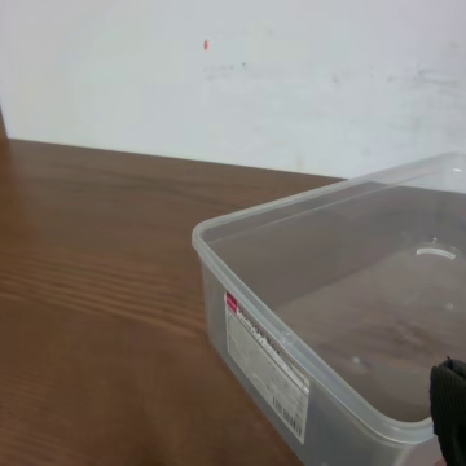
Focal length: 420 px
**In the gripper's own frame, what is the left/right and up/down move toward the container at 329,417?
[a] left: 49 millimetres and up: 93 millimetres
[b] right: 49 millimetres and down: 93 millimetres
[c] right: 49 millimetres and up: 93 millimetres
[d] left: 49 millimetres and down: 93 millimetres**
[b] right: 49 millimetres and down: 93 millimetres

